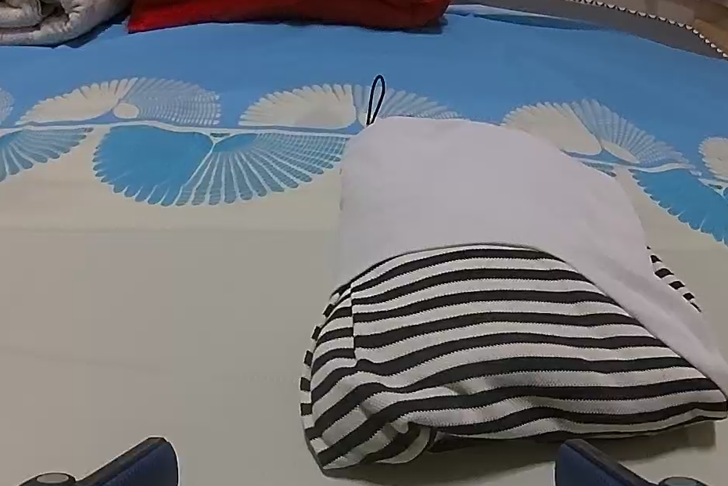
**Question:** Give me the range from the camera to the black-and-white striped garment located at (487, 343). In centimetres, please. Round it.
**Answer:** 30cm.

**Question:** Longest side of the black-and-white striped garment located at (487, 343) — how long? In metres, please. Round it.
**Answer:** 0.20m.

